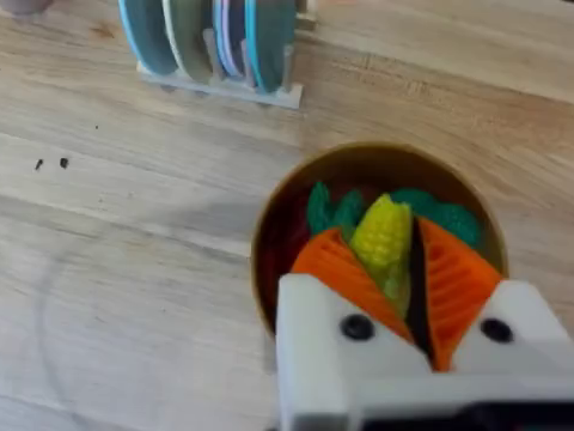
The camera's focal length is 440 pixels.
Input: Estimate depth: the surface at (244, 133). Answer in inches.
Output: Roughly 13.4 inches.
Input: I'd like the distance from the camera to the surface at (539, 141). Answer in inches.
Output: Approximately 13.8 inches.
Input: what is distance of the surface at (25, 408) to the camera
Answer in inches.
Output: Close to 12.0 inches.
Input: Which is nearest the camera out of the surface at (255, 358) and the surface at (184, 19)?
Output: The surface at (184, 19) is closer to the camera.
Input: What's the camera depth reading for the surface at (553, 184) (inches)?
Output: Looks like 13.6 inches.
Input: Depth to the surface at (287, 119), please. Answer in inches.
Output: It's roughly 13.6 inches from the lens.
